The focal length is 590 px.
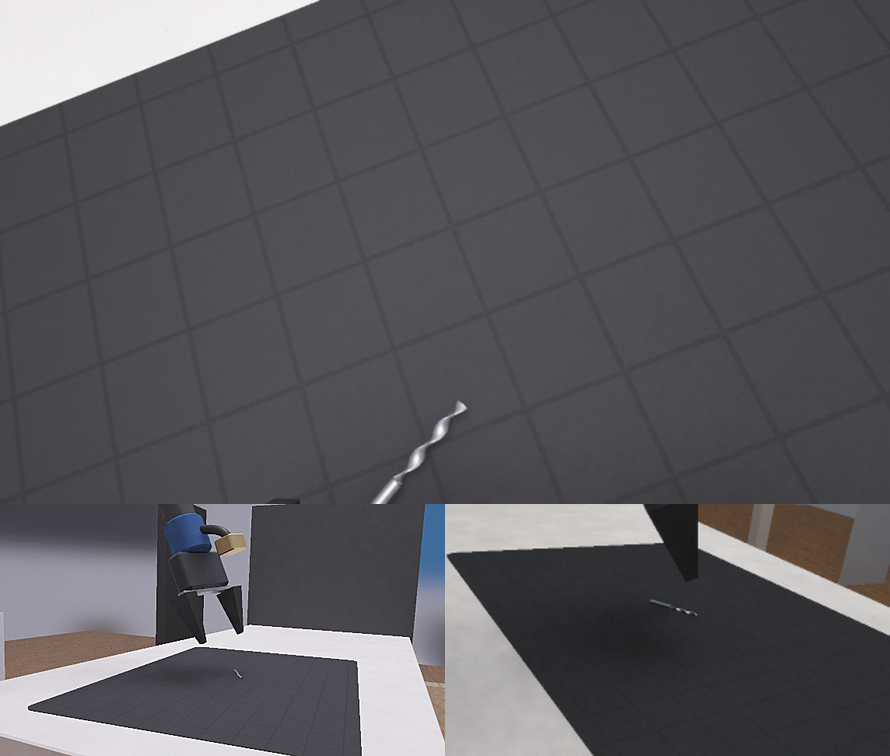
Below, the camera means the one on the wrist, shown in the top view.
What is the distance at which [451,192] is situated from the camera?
209 millimetres

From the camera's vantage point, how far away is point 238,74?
0.24m

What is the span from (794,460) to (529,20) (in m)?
0.17

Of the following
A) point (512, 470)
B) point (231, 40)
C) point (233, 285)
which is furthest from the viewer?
point (231, 40)

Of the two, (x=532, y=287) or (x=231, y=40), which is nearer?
(x=532, y=287)

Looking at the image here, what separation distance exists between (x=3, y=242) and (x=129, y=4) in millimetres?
113

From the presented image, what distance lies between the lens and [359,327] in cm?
19.8

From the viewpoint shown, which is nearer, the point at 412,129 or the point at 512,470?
the point at 512,470

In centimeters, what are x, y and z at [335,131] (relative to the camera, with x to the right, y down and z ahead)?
(-4.1, -4.6, 22.2)

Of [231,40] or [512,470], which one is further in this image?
[231,40]

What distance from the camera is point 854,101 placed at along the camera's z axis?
0.20m

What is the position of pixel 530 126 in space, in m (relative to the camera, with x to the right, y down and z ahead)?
(0.031, -0.045, 0.213)

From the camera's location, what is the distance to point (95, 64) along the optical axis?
24.9 centimetres

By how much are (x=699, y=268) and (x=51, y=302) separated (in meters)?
0.23

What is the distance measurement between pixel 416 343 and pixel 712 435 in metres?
0.09

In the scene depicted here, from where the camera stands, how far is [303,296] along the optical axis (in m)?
0.20

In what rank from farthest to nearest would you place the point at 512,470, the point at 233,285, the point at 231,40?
the point at 231,40 → the point at 233,285 → the point at 512,470

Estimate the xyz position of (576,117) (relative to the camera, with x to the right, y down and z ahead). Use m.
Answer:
(0.048, -0.049, 0.212)

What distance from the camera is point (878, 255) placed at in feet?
0.60

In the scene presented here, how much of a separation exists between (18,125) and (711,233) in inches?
10.72

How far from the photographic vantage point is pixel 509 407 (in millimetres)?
184

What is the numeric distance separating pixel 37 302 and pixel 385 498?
0.15m

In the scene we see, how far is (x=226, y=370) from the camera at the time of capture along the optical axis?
0.20m
